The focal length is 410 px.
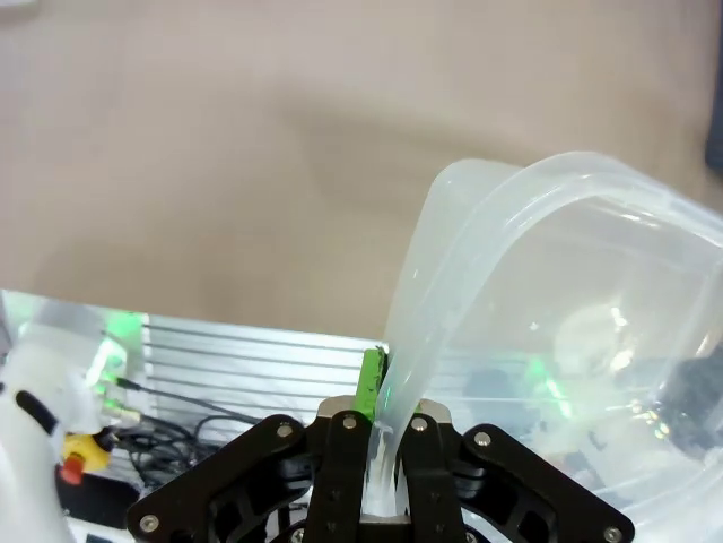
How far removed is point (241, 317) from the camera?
0.343 metres

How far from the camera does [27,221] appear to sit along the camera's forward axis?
0.256 meters

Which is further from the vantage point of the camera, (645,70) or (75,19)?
(645,70)

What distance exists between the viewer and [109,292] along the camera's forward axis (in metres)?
0.299

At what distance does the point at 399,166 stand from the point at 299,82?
0.110m

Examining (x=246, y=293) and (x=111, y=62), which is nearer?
(x=111, y=62)

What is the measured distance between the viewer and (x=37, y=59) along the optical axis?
215mm

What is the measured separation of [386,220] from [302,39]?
0.551 feet

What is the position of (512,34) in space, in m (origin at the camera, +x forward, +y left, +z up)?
(0.294, -0.140, 0.214)

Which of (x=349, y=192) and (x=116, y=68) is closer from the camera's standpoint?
(x=116, y=68)

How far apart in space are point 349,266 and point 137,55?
9.78 inches

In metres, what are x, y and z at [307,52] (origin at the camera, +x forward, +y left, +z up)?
(0.282, 0.034, 0.176)

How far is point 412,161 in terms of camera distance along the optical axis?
34.1 centimetres

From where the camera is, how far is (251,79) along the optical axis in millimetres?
278

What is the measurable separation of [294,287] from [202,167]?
0.414 ft

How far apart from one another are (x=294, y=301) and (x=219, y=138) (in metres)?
0.150

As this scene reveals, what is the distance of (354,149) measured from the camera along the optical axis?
32.2 centimetres

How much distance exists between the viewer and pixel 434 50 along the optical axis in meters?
0.308

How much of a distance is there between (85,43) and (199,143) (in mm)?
129

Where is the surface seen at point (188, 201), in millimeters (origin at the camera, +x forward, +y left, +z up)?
(297, 127, 61)

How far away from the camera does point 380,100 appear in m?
0.314
